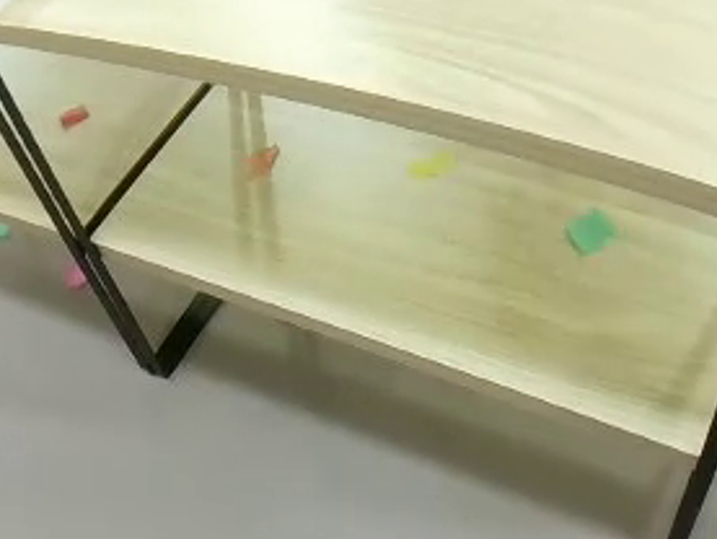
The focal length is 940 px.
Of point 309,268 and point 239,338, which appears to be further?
point 239,338

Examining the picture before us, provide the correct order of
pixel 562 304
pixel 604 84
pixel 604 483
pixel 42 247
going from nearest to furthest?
pixel 604 84 → pixel 562 304 → pixel 604 483 → pixel 42 247

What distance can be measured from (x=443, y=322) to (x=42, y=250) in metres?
0.462

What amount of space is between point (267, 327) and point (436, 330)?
25.1 centimetres

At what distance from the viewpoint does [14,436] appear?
69.3 cm

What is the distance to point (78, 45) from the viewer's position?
1.378 feet

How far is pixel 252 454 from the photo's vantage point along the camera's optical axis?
0.654 meters

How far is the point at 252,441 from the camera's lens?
0.661m

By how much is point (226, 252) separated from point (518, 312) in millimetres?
179

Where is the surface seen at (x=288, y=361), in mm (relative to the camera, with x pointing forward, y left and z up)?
(700, 53, -69)

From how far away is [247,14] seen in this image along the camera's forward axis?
0.402 metres

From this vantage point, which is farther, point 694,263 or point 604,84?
point 694,263

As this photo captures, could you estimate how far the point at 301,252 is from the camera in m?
0.551

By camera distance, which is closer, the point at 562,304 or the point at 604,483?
the point at 562,304

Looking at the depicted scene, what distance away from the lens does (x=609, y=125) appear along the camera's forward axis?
0.331 meters

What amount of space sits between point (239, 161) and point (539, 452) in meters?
0.281

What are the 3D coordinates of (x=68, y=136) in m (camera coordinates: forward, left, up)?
(0.658, 0.210, 0.101)

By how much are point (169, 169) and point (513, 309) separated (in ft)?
0.837

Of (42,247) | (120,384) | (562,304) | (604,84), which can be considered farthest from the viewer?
(42,247)

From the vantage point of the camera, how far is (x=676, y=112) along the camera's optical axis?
0.332 metres

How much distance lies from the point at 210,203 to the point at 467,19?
260 mm

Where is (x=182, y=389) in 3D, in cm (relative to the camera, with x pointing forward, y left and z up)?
(69.8, 13.4, -9.1)

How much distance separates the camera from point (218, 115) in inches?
25.37
